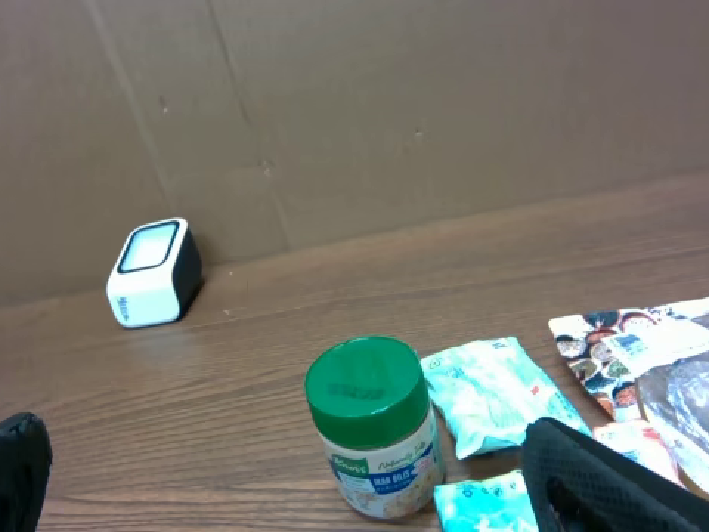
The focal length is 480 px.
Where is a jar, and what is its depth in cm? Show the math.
Location: (367, 390)
Endpoints: (324, 443), (433, 411)
Apparent span = √((433 − 324)² + (443 − 411)²) = 114 px
Actual span ≈ 6.1 cm
Depth = focal length × actual span ÷ apparent span = 480 × 6.1 ÷ 114 = 25.7 cm
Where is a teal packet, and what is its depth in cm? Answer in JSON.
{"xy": [492, 390], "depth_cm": 30.1}
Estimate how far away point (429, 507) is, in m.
0.272
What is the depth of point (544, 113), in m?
0.527
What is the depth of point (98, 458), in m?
0.391
